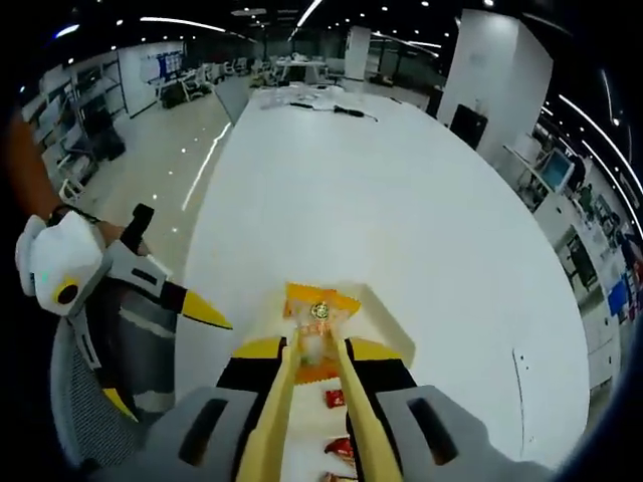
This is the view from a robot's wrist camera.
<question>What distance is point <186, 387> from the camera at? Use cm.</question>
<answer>19.6 cm</answer>
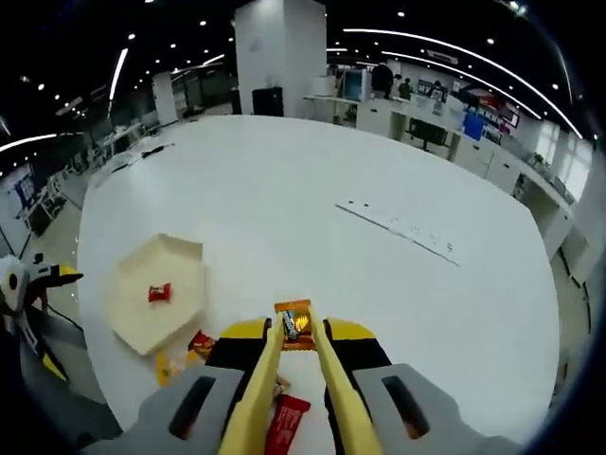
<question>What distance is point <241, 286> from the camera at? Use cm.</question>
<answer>27.8 cm</answer>
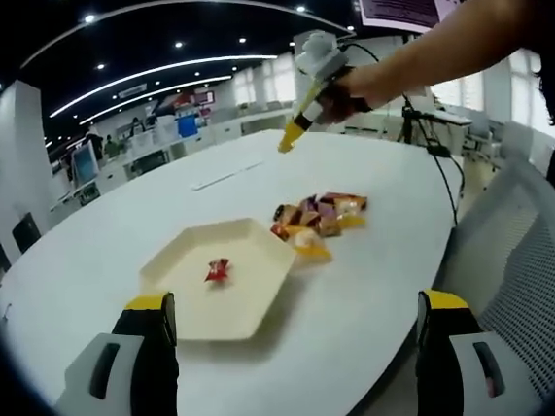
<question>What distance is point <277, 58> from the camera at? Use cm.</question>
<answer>472.4 cm</answer>
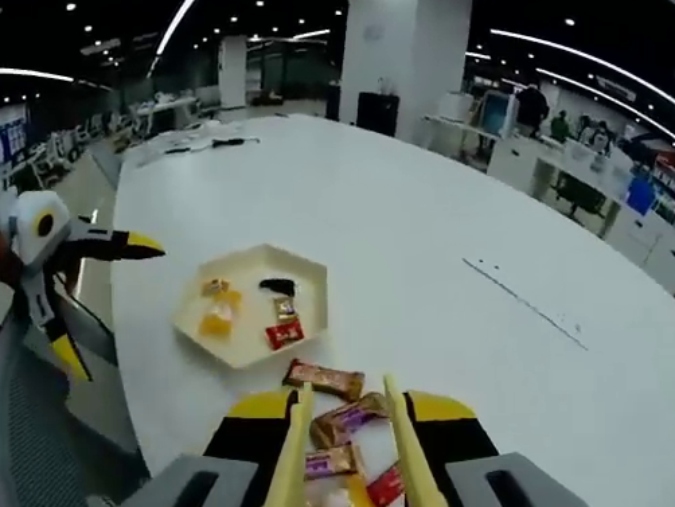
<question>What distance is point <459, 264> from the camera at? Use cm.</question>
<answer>48.5 cm</answer>
